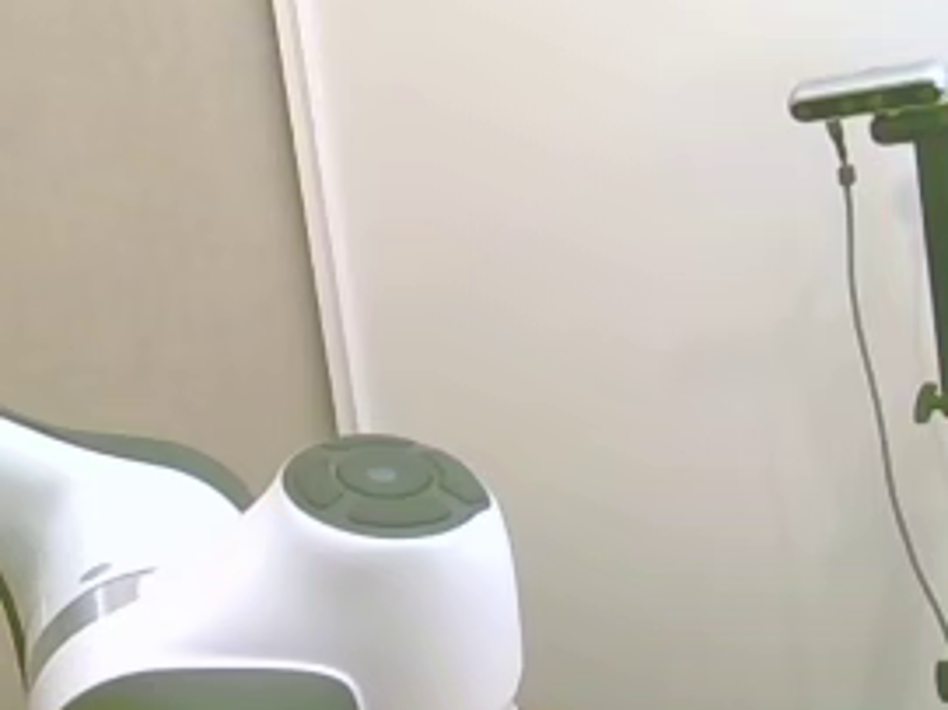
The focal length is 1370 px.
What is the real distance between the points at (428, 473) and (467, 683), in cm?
7.3
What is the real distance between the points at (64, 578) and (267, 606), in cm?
9.1
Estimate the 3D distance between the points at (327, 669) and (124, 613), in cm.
7.0
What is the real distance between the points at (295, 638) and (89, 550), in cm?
9.7
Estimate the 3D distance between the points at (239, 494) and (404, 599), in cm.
13.6
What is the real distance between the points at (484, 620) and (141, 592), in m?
0.116
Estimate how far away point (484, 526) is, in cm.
46.0
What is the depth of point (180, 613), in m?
0.448
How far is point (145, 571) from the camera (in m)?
0.475
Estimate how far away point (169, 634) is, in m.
0.445
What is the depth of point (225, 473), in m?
0.563
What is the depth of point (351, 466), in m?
0.462
